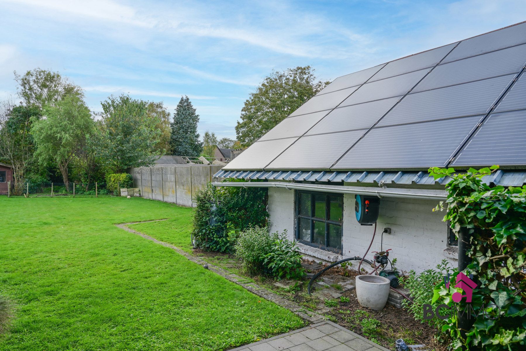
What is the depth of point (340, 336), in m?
3.875
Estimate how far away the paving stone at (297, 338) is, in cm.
384.2
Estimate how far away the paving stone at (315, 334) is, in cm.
395.3
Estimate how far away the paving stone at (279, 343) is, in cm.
372.5
